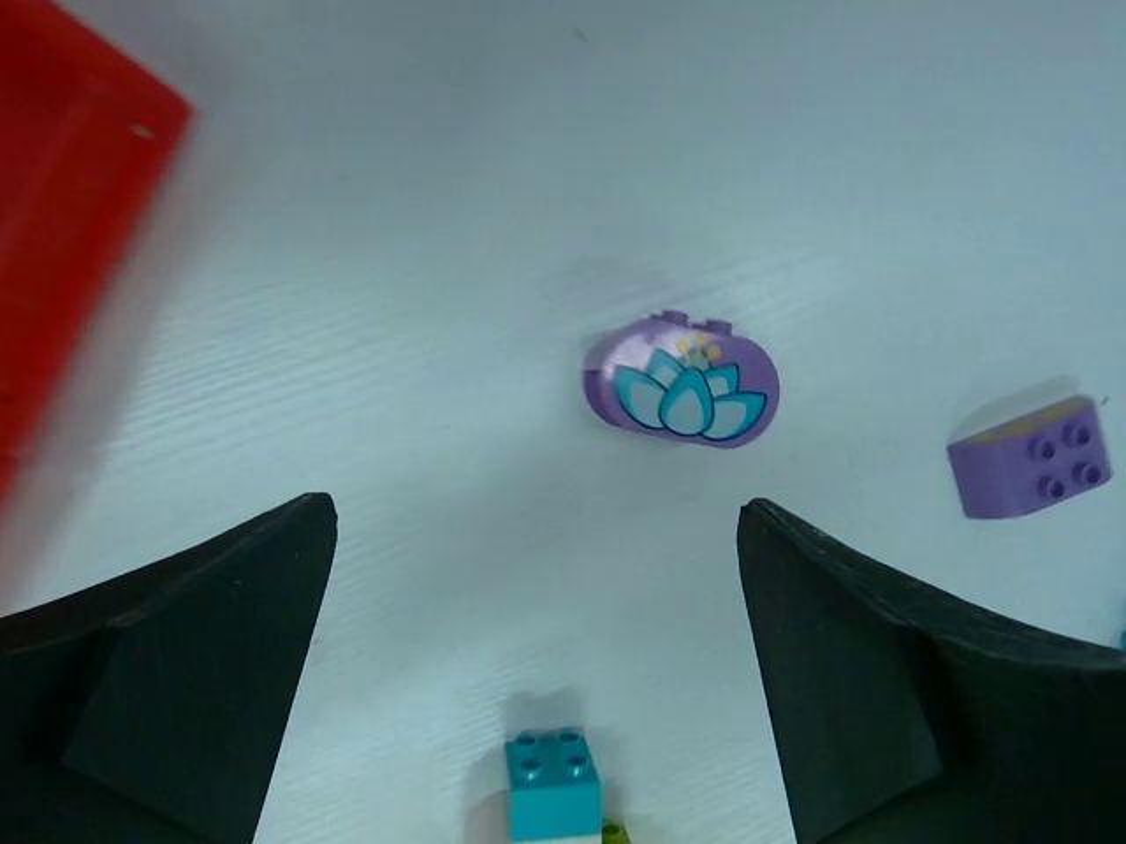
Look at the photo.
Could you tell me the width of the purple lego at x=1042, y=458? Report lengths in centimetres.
3.5 centimetres

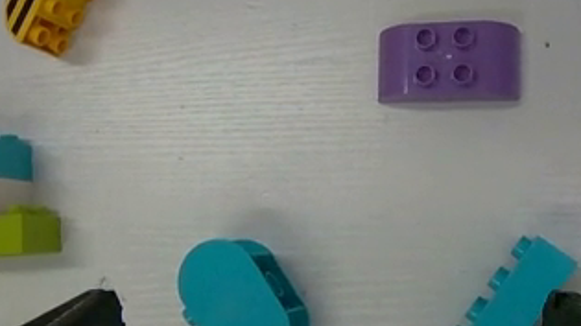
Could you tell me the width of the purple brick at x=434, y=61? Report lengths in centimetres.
3.3 centimetres

